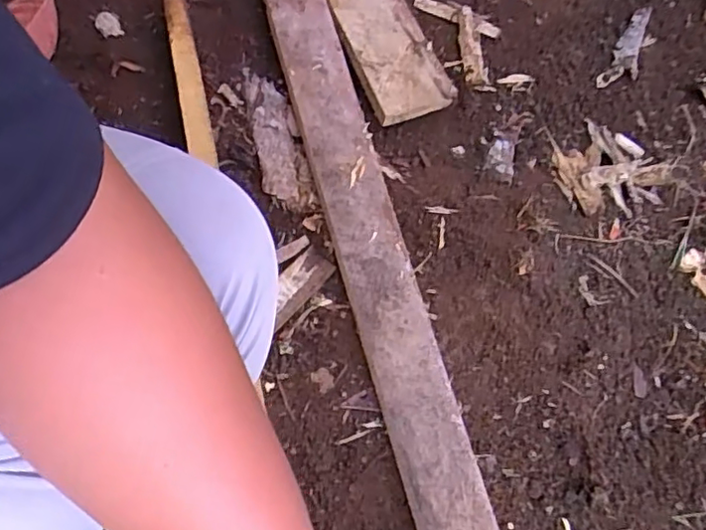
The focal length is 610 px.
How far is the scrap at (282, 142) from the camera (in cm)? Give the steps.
Opposite edges: (265, 79), (292, 212)
Physical size ≈ 13.5 cm
Apparent size = sqrt((292 - 265)^2 + (212 - 79)^2) = 136 px
Depth = focal length * physical size / apparent size = 610 * 13.5 / 136 = 60.6 cm
